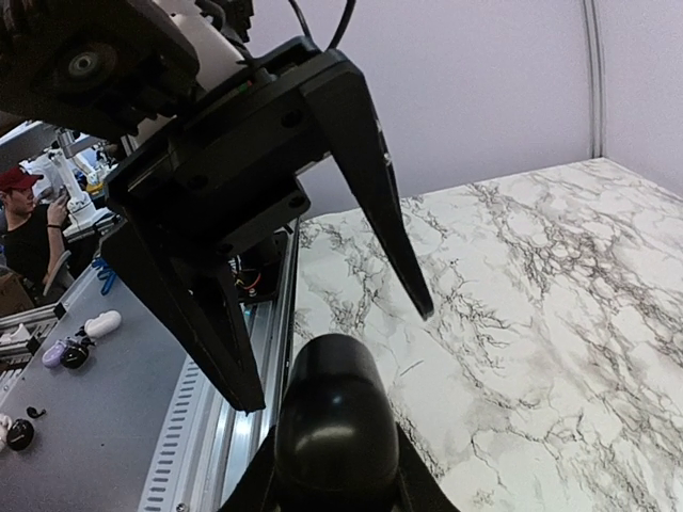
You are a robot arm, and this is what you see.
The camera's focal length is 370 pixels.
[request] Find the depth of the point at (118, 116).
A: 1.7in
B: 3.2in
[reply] B
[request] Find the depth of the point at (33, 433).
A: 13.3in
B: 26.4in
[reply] A
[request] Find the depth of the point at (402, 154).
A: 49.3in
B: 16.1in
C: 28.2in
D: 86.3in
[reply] C
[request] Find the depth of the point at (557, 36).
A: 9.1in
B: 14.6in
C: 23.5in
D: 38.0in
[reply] C
